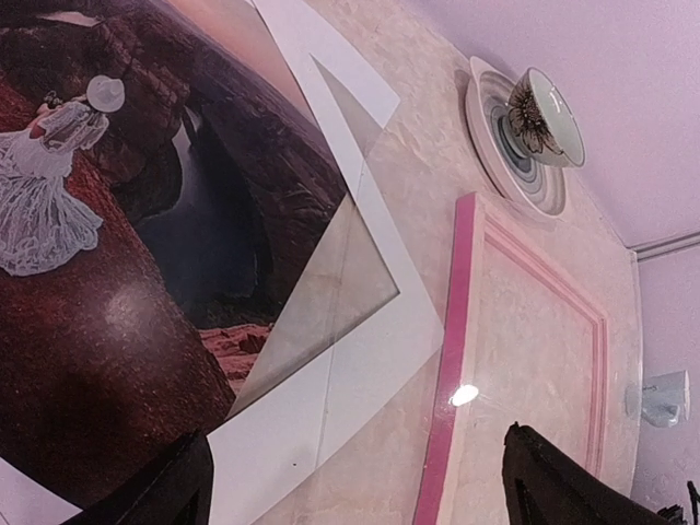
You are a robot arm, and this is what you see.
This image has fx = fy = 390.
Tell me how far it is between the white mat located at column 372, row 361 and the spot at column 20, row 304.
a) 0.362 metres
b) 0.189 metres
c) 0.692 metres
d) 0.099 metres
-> b)
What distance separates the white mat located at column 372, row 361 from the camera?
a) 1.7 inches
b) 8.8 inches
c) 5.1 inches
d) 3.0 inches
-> b)
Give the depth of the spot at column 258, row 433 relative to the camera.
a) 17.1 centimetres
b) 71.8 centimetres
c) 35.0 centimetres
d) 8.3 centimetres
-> a)
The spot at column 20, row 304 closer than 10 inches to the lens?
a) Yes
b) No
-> a)
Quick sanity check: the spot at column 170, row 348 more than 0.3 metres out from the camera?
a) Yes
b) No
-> b)
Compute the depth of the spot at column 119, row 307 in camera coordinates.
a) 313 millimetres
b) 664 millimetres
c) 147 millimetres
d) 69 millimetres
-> c)
